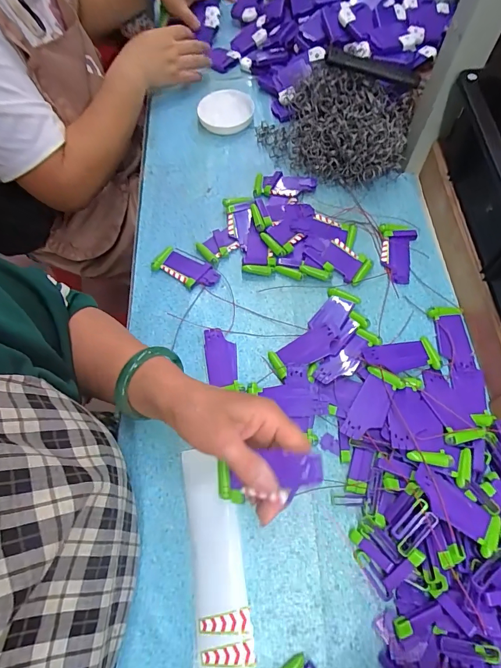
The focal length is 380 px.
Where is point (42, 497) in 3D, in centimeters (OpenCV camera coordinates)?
(-12.8, 10.1, 23.1)

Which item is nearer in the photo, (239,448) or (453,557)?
(239,448)

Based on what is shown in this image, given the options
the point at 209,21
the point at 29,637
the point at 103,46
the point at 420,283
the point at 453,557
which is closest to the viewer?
the point at 29,637

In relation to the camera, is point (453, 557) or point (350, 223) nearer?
point (453, 557)

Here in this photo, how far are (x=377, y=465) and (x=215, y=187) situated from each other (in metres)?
0.45

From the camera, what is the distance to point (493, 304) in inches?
16.25

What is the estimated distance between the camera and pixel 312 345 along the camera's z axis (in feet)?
1.47

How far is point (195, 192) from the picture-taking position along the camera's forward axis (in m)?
0.58

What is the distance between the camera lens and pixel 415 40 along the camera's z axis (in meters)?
0.58

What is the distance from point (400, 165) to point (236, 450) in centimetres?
50.0

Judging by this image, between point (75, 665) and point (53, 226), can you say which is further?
point (53, 226)

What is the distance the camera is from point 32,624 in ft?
0.75

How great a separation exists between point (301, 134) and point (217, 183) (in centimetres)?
14.2

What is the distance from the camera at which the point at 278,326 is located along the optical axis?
0.48m

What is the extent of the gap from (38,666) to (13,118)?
0.60 meters

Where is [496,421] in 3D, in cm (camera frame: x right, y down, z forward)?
(26.3, 9.4, 40.2)

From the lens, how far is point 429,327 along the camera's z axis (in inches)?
18.39

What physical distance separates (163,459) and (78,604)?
0.17 m

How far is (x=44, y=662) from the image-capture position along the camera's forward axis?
0.23m

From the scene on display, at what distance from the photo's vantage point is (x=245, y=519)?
38.5 centimetres

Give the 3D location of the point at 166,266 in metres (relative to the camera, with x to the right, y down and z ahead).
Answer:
(-0.114, -0.092, 0.514)

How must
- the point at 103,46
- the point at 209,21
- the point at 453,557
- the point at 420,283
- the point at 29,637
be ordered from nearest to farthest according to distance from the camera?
1. the point at 29,637
2. the point at 453,557
3. the point at 420,283
4. the point at 209,21
5. the point at 103,46

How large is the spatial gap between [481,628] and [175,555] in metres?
0.28
